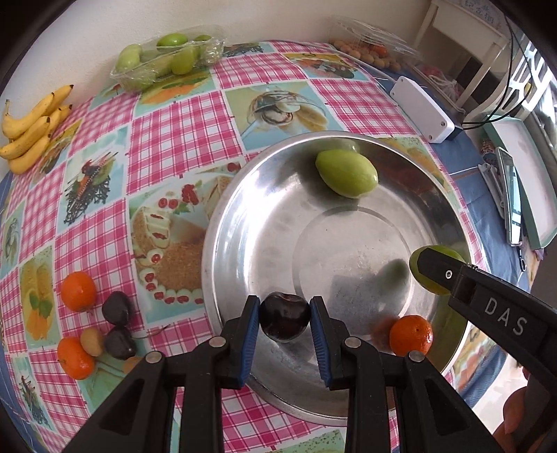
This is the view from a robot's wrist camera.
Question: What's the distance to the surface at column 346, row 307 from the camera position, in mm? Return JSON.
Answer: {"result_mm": 155}

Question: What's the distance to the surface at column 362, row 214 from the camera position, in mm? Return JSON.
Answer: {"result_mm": 179}

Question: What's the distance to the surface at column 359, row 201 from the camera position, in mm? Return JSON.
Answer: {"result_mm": 181}

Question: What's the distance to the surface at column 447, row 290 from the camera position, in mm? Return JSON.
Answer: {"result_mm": 113}

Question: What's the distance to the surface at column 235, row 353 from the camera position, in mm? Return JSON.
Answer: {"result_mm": 74}

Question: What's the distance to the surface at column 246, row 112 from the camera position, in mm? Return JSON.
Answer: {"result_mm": 202}

